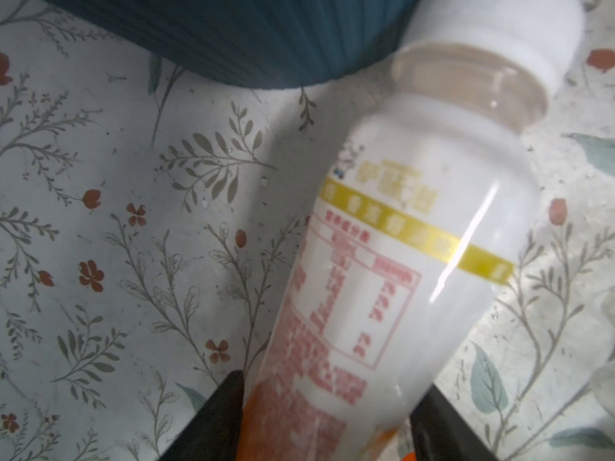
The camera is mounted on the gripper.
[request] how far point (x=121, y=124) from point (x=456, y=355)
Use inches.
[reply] 7.2
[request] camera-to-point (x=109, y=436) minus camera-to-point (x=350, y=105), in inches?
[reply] 2.5
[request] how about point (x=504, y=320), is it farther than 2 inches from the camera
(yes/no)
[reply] yes
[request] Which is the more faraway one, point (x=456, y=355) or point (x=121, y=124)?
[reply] point (x=121, y=124)
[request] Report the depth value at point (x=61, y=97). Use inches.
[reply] 5.5
